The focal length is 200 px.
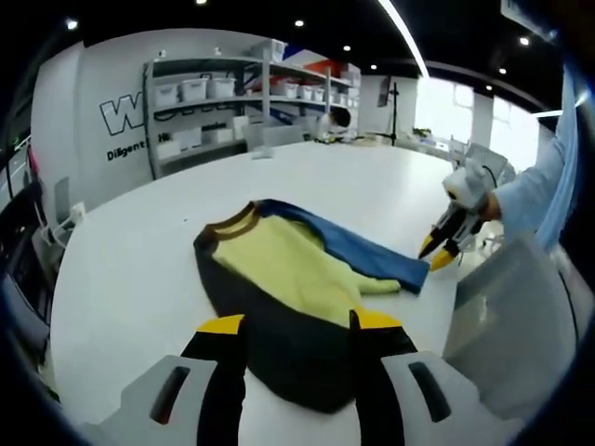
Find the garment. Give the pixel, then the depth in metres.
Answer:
[279,269], 0.306 metres

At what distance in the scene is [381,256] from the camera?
33.5cm

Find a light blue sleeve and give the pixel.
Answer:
(529, 190)

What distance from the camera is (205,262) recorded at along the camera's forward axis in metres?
0.29

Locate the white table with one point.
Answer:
(130, 280)

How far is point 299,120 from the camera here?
3.31 m

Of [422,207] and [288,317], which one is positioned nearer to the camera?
[288,317]

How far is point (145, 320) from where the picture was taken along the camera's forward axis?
199 millimetres

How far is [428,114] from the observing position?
12.856ft

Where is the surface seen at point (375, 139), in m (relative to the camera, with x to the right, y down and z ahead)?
(0.709, -0.789, 1.675)

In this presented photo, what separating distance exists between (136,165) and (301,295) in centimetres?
264.6

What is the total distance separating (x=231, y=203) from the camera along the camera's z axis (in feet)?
1.76

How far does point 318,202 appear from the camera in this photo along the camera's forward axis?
0.54m

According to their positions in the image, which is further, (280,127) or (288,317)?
(280,127)

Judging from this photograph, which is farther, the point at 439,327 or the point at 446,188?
the point at 446,188

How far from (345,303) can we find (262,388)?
0.463 feet

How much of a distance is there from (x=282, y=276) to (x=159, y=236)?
1.078 ft

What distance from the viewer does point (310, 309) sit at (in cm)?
23.3

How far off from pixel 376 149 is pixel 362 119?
452.0cm

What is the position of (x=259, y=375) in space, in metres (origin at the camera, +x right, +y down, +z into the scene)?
(-0.043, 0.160, 0.157)
